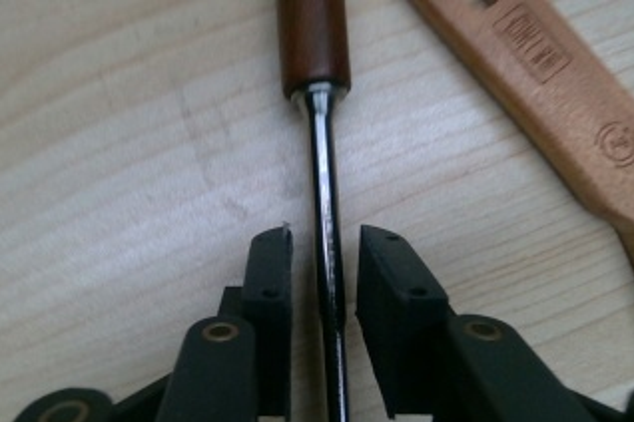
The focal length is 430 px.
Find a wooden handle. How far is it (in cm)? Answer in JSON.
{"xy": [609, 152], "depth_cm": 10.9}
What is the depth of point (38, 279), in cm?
11.7
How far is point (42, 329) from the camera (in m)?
0.116
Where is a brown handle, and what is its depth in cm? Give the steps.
Location: (316, 54)
Opposite edges: (279, 49), (345, 43)
Apparent size = √((345 - 279)² + (49 - 43)²) = 66 px
True size ≈ 1.5 cm
Depth = focal length × true size / apparent size = 430 × 1.5 / 66 = 9.8 cm
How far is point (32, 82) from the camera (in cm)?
12.0
